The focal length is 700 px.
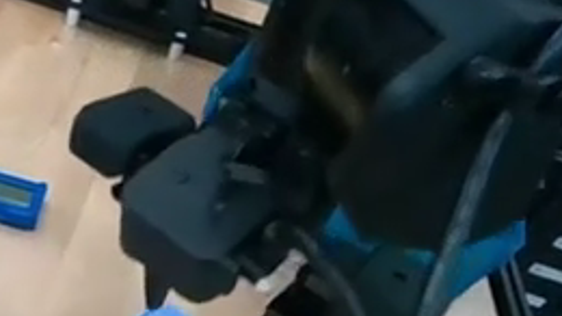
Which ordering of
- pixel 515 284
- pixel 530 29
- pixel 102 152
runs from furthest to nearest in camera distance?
pixel 515 284 → pixel 102 152 → pixel 530 29

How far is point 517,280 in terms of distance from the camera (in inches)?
24.34

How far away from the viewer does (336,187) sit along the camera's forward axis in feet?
0.71

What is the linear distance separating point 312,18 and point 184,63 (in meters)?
0.47

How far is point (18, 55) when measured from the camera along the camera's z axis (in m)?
0.61

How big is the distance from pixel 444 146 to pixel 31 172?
1.202ft

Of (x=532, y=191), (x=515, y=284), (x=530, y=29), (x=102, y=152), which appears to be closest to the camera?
(x=530, y=29)

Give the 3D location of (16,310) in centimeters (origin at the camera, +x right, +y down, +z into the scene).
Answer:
(-15.8, 9.1, 39.4)

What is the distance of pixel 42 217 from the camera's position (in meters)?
0.46

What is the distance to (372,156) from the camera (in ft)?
0.67

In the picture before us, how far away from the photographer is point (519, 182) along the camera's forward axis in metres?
0.22

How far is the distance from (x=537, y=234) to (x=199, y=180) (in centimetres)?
64.4

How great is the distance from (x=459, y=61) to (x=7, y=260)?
1.063ft

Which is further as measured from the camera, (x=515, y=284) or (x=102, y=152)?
(x=515, y=284)

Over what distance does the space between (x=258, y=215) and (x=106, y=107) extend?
11.8cm

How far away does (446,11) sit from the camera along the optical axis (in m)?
0.21

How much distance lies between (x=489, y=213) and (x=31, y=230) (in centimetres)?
32.2

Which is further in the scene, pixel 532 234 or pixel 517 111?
pixel 532 234

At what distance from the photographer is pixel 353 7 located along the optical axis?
0.23 m

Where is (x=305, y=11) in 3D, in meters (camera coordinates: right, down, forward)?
(0.007, -0.050, 0.257)

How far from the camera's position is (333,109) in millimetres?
227

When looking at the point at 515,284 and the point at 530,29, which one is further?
the point at 515,284

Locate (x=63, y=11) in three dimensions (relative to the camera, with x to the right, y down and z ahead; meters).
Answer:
(-0.219, -0.148, 0.696)
